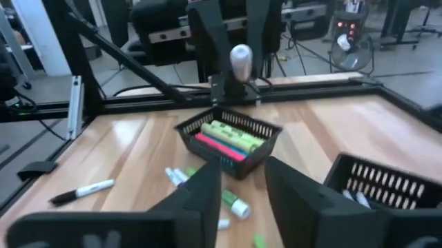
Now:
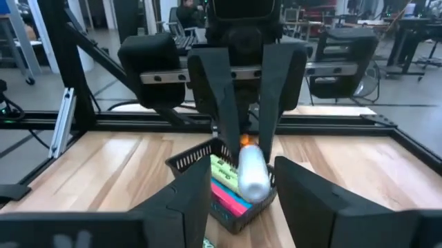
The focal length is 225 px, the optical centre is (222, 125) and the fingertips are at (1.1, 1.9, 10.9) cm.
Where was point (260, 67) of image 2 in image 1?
[246, 16]
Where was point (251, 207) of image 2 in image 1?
[251, 157]
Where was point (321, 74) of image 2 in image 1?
[298, 19]
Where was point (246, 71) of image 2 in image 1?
[235, 21]
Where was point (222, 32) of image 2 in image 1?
out of view
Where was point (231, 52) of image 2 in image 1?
[221, 3]
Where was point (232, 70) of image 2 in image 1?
[224, 21]
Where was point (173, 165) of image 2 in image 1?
[181, 130]
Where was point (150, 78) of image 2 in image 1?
[157, 37]
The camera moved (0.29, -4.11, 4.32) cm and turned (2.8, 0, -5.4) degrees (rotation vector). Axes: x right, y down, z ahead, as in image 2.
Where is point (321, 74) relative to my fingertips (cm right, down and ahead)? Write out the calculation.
In image 1: (298, 19)
Lens distortion: small
Corrected for the turn = (298, 19) rotated by (-2.8, 0, 5.4) degrees = (305, 40)
Parallax in y = 40 - 74 = -34 px
Pixels from centre = 40 - 125 = -85 px
Depth = (focal length * move down - pixels from centre * move ahead) / parallax = (225 * (-4.11) - (-85) * 4.32) / (-34) = (-924.75 - (-367.2)) / (-34) = -557.55 / (-34) = 16.4 cm
Right of the camera = (x - centre x) * depth / focal length = (321 - 222) * 16.4 / 225 = 7.2 cm
Down from the camera = (y - centre y) * depth / focal length = (74 - 125) * 16.4 / 225 = -3.7 cm
From the fingertips = (right, down, depth) - fingertips = (7.2, -3.7, 16.4) - (1.1, 1.9, 10.9) = (6.1, -5.6, 5.5) cm
If I closed now, would that point be between the fingertips? no
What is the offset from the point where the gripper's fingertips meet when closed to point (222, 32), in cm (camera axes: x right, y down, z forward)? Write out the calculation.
In image 1: out of view, so can't triangulate
Depth by eye: about 17.0 cm
Right of the camera = (x - centre x) * depth / focal length = (222 - 222) * 17.0 / 225 = 0.0 cm
Down from the camera = (y - centre y) * depth / focal length = (32 - 125) * 17.0 / 225 = -7.0 cm
From the fingertips = (right, down, depth) - fingertips = (0.0, -7.0, 17.0) - (1.1, 1.9, 10.9) = (-1.1, -8.9, 6.1) cm
If I closed now, would that point be between the fingertips? no
